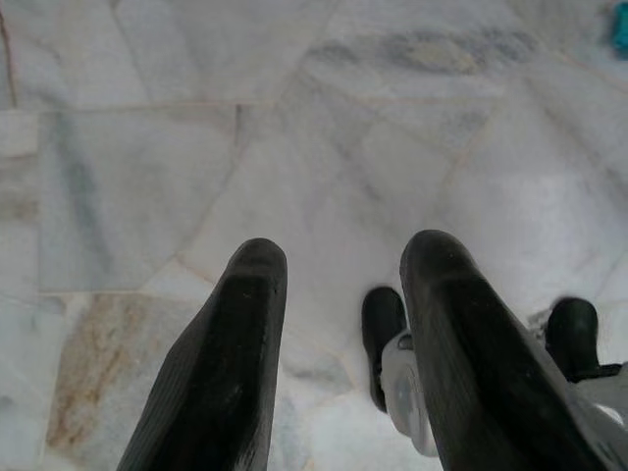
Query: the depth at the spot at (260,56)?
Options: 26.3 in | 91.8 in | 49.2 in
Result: 26.3 in
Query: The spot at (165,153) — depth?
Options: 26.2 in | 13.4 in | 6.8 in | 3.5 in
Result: 26.2 in
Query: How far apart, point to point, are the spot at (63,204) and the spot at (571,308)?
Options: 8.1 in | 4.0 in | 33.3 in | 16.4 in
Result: 33.3 in
